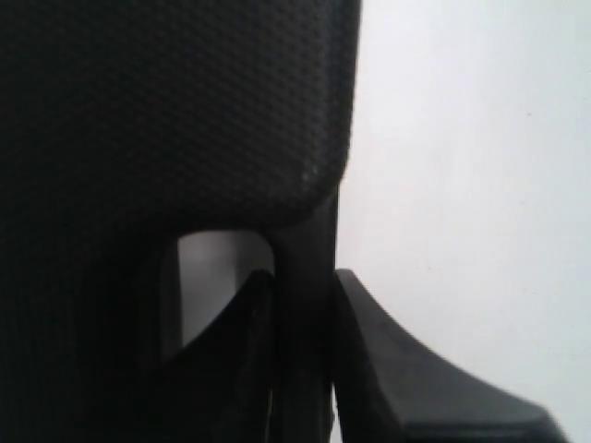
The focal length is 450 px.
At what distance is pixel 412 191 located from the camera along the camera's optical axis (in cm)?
14.0

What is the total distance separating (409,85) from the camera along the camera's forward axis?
0.130m

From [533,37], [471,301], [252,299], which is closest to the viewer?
[252,299]

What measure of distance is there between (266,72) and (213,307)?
0.086m

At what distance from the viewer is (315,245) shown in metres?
0.099

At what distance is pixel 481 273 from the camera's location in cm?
15.2

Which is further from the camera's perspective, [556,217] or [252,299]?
[556,217]

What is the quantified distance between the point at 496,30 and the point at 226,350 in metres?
0.113

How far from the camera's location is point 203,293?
0.139 m

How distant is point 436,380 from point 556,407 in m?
0.144

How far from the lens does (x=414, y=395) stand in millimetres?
61

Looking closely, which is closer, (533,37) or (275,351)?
(275,351)

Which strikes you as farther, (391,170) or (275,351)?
(391,170)

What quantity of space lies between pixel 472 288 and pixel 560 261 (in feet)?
0.104

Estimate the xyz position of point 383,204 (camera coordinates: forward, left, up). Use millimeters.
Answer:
(139, -27, 0)

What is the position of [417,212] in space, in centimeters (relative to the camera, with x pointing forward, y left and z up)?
(14.2, -3.8, -0.3)

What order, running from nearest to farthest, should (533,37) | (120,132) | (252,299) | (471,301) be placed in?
(120,132) < (252,299) < (533,37) < (471,301)

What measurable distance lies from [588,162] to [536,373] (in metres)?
0.078

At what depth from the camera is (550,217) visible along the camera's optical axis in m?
0.150

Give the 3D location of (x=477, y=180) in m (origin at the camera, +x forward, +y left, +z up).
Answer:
(0.142, -0.057, 0.007)

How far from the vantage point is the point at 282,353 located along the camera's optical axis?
3.01 inches

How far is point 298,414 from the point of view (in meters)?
0.102

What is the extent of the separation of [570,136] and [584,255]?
0.141 ft
